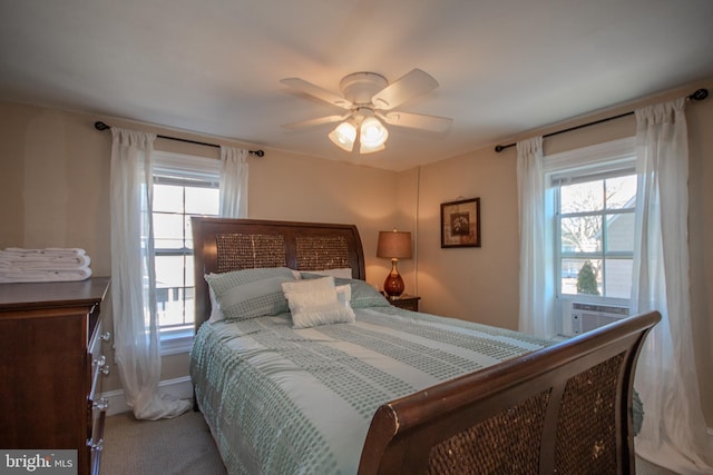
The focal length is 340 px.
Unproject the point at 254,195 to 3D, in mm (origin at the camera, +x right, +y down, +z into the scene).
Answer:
(-993, -412, 3303)

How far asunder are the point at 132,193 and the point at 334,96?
6.16 feet

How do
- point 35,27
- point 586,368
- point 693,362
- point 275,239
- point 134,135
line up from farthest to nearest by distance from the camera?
point 275,239, point 134,135, point 693,362, point 35,27, point 586,368

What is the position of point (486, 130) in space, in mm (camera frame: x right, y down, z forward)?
(1116, -920, 2916)

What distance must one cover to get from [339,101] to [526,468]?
70.6 inches

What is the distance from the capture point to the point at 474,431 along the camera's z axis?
85cm

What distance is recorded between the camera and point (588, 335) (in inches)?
42.9

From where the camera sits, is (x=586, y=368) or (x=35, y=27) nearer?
(x=586, y=368)

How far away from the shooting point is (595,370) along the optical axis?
4.15 ft

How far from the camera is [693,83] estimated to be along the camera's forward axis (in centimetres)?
209

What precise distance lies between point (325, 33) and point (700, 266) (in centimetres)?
259

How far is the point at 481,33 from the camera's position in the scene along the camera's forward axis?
5.27 ft

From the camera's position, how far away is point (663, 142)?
7.10ft

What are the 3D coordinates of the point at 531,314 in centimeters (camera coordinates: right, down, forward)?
(145, 64, 280)

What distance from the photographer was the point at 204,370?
7.09 ft

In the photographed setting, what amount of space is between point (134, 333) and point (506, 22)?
3.11 metres

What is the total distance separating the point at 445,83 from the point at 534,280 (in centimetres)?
174

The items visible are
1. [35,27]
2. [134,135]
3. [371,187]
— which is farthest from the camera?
[371,187]

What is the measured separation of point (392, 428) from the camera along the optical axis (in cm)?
60

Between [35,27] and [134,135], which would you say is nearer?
[35,27]

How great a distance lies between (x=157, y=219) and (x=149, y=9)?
6.27 ft

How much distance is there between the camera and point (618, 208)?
8.40ft
